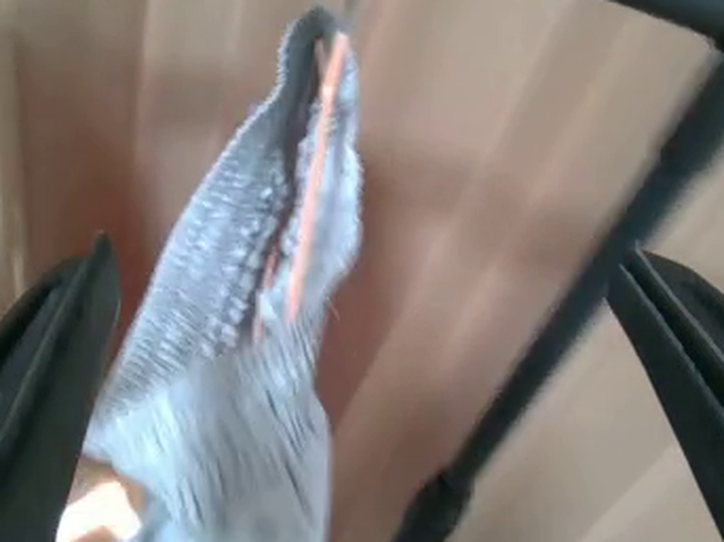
the surface at x=556, y=254 depth (from camera): 25.3 inches
spatial distance the surface at x=573, y=146 to the surface at x=96, y=220: 17.2 inches
true distance the surface at x=64, y=165 to the surface at x=568, y=133: 17.0 inches
depth of the surface at x=568, y=133: 21.7 inches
depth of the surface at x=573, y=146: 22.0 inches
the surface at x=74, y=83 z-depth: 21.6 inches
the surface at x=153, y=163 range from camera: 23.6 inches
the surface at x=64, y=165 z-depth: 23.9 inches
